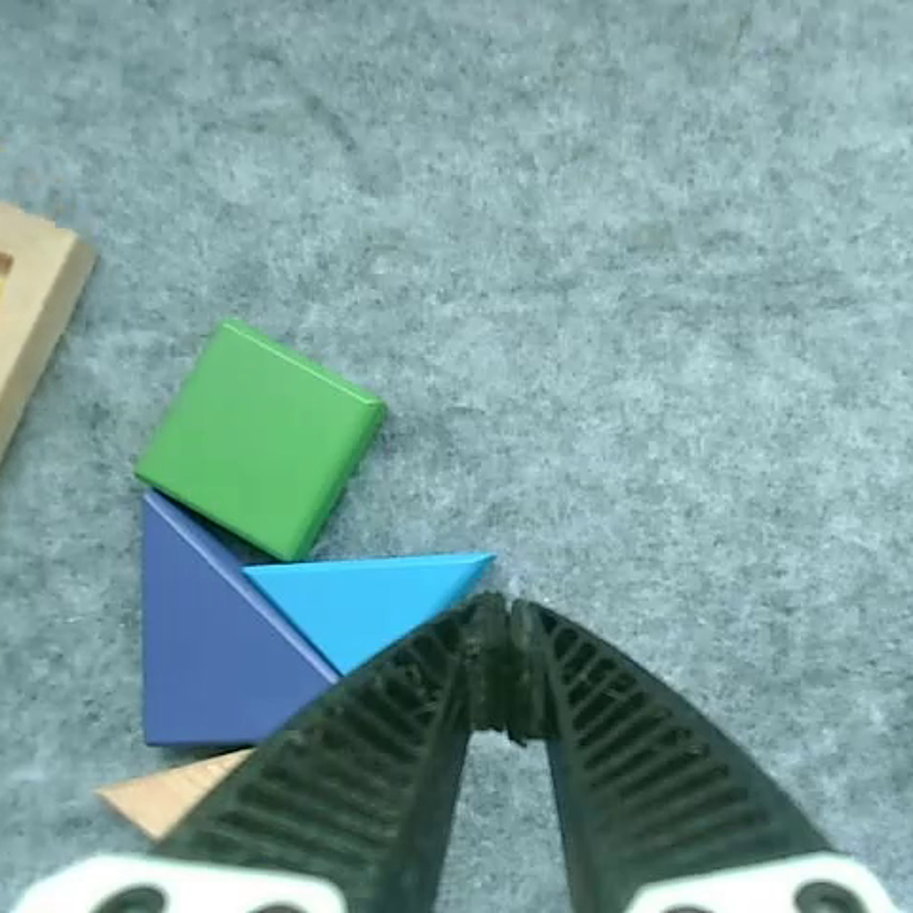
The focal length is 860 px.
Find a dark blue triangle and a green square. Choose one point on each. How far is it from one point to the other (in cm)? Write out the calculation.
Dark blue triangle: at (231, 670), depth ≈ 15.5 cm
Green square: at (261, 442), depth ≈ 16.1 cm
Difference across the image ≈ 4.1 cm
Depth difference = 16.1 - 15.5 = 0.6 cm
Distance = √(difference across the image² + depth difference²) = √(4.1² + 0.6²) = 4.1 cm
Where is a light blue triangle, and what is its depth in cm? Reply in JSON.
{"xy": [354, 607], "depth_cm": 15.5}
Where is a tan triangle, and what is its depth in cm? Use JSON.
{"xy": [155, 799], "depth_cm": 15.3}
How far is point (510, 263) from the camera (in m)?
0.173
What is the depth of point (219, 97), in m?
0.179
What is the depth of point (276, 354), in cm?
16.3
